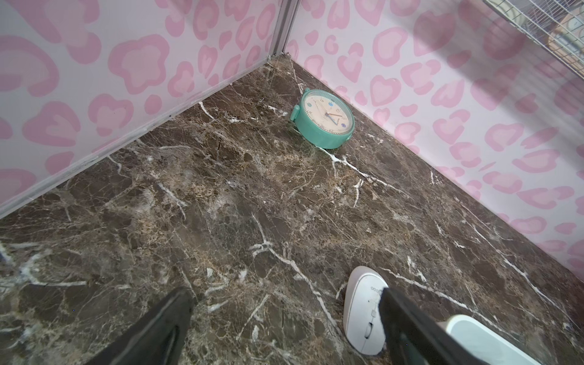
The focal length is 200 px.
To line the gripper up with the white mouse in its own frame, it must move 169 millimeters down.
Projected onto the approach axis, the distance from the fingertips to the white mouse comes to 90 millimeters.
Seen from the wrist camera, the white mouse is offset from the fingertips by 94 millimeters right.
